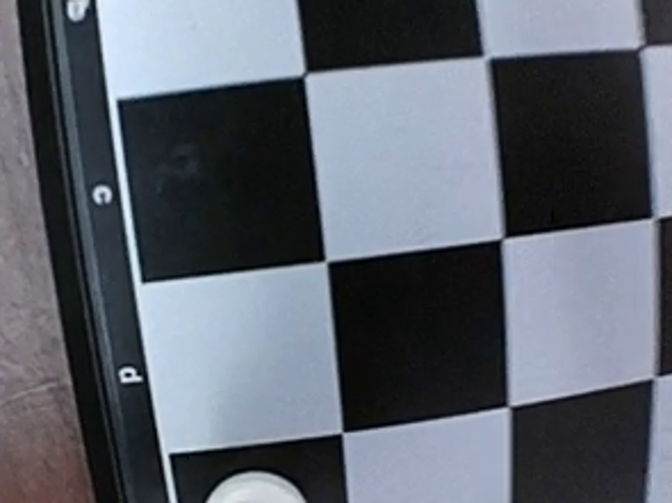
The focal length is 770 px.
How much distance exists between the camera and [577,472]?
0.476ft

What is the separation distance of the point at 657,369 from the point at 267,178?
3.33 inches

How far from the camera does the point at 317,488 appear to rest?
5.42 inches

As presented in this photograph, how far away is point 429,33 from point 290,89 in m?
0.026

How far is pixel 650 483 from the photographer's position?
14.8 cm

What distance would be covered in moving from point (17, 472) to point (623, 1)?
15.1 centimetres

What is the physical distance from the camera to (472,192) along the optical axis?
0.132 m

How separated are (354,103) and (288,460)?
64mm

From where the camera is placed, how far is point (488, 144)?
0.131 metres

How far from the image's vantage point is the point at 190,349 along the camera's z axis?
0.427ft

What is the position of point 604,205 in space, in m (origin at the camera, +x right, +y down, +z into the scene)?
(0.049, -0.008, 0.136)

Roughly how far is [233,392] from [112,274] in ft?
0.096

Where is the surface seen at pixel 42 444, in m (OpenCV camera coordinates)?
(-0.059, 0.040, 0.147)

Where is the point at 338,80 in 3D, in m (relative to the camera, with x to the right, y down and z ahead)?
(0.001, -0.028, 0.126)

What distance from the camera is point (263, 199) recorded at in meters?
0.128

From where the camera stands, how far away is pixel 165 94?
12.2cm

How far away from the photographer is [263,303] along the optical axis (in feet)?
0.428

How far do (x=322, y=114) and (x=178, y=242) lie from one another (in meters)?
0.032

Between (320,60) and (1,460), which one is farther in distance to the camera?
(1,460)

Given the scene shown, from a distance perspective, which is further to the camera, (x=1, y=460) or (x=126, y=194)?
(x=1, y=460)
